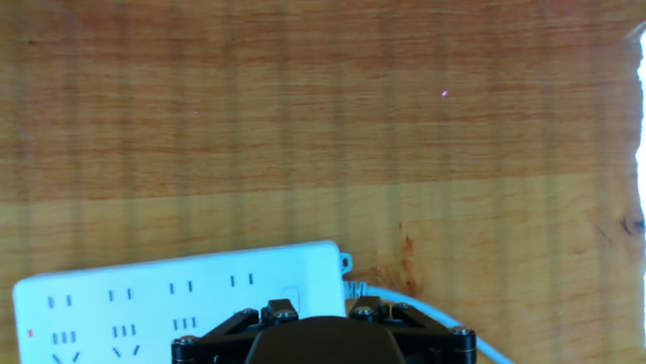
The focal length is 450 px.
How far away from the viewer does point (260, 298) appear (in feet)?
1.050

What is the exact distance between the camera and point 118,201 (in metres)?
0.346

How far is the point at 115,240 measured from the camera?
0.346 meters

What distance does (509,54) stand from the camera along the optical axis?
0.348 metres

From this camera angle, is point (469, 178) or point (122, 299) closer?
point (122, 299)

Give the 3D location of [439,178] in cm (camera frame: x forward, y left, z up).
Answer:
(34.9, -8.6, 0.8)

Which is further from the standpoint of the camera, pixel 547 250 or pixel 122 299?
pixel 547 250

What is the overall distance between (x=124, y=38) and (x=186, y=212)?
0.139m

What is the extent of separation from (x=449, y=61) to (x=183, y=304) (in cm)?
26.4

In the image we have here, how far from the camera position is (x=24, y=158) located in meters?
0.345

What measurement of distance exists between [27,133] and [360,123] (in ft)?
0.827

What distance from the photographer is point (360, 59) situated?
34.7cm

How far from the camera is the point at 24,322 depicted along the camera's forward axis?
1.035ft

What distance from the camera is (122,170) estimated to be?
0.346 metres

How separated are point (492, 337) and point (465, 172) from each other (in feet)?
0.418

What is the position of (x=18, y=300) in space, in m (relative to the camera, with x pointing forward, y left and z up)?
(0.315, 0.214, -0.078)

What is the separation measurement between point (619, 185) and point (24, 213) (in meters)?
0.453

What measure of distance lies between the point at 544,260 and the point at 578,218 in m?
0.041

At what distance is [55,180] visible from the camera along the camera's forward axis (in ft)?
1.134

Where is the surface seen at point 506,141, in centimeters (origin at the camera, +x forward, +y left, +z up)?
(34.9, -13.7, 3.6)
